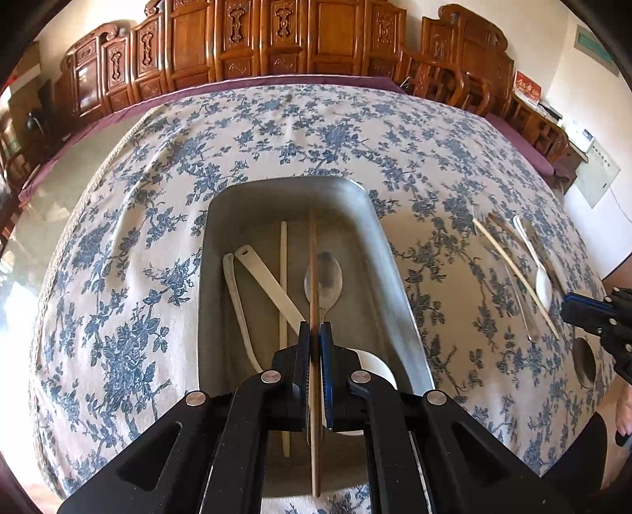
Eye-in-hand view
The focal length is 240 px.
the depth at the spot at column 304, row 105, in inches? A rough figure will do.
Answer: 15 in, roughly.
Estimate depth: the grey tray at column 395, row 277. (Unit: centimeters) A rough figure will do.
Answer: Approximately 15 cm.
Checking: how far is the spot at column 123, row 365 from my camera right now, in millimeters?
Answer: 146 mm.
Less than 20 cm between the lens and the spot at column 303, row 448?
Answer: Yes
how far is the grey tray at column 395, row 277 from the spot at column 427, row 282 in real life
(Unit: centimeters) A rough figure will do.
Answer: roughly 8 cm
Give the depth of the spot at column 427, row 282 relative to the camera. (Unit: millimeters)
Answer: The depth is 207 mm.
